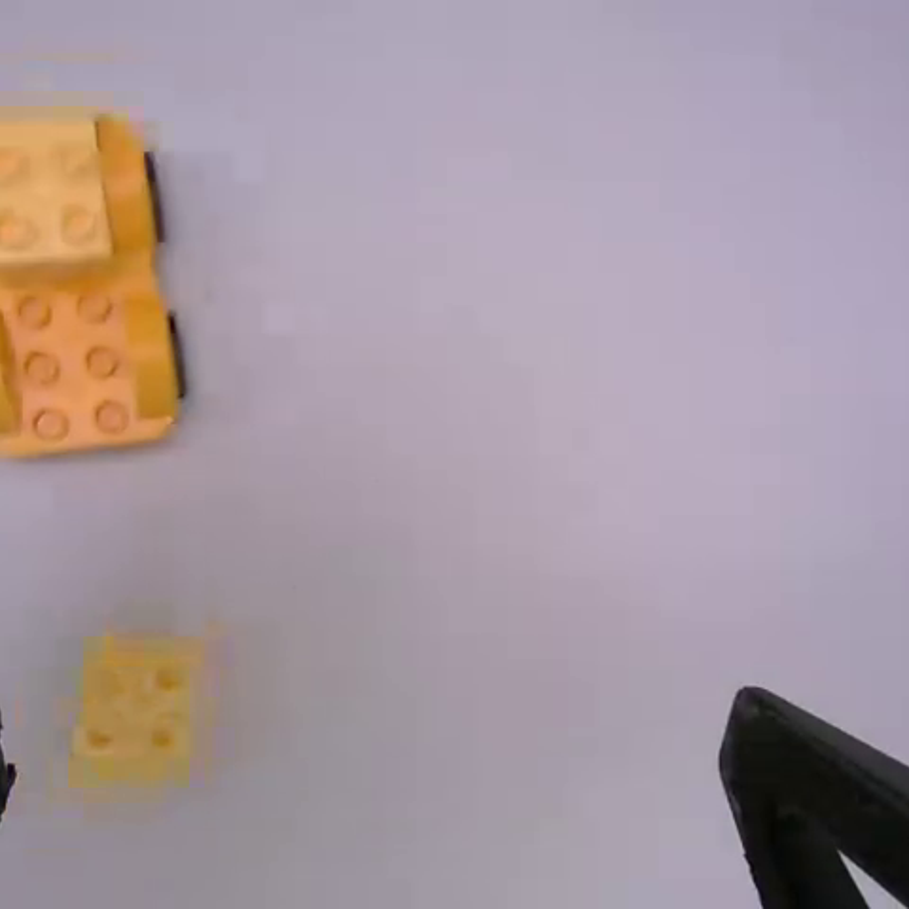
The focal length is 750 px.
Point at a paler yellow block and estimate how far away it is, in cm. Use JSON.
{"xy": [42, 199], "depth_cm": 18.8}
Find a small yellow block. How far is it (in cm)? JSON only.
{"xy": [139, 718], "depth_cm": 20.8}
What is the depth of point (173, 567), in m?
0.231
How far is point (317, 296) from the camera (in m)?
0.246
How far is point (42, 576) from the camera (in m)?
0.222
